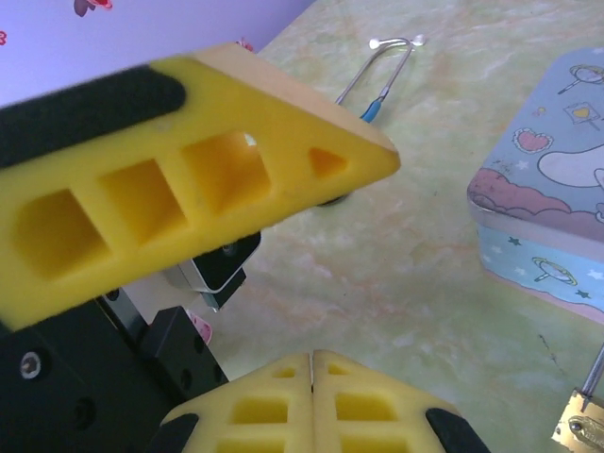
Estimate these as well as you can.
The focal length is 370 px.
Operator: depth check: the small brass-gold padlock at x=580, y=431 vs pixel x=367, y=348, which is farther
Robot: Pixel x=367, y=348.
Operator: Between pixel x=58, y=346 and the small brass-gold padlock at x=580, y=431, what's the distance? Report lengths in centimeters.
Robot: Roughly 20.3 centimeters.
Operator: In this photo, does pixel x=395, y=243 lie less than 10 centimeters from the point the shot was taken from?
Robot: No.
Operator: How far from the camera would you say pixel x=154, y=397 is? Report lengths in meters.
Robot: Roughly 0.103 meters.
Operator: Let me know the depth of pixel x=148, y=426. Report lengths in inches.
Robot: Roughly 3.8 inches.
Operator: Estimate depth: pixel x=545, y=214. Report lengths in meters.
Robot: Roughly 0.164 meters.
